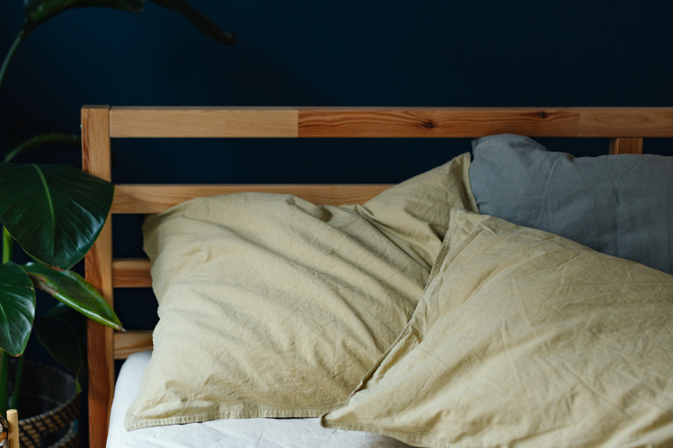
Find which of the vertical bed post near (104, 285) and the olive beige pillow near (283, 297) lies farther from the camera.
The vertical bed post
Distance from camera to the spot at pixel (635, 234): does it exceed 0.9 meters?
Yep
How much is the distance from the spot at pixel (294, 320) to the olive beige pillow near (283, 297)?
0.05 meters
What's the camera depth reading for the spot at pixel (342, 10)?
1.86 meters
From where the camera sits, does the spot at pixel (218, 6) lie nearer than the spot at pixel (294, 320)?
Nope
